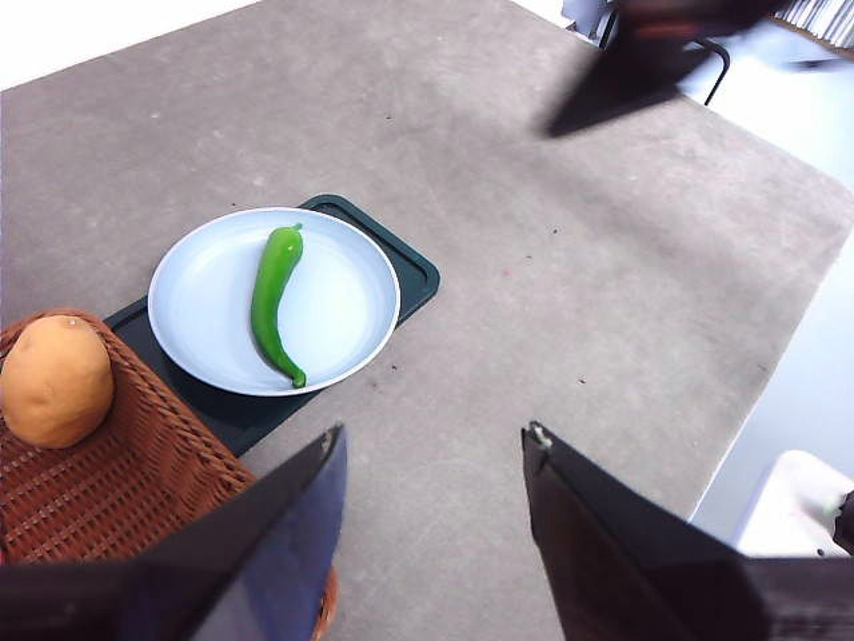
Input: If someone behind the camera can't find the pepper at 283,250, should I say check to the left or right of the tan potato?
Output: right
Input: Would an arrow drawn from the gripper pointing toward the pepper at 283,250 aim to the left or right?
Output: left
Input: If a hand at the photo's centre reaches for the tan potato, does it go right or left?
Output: left
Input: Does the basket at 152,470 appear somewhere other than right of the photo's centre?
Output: yes
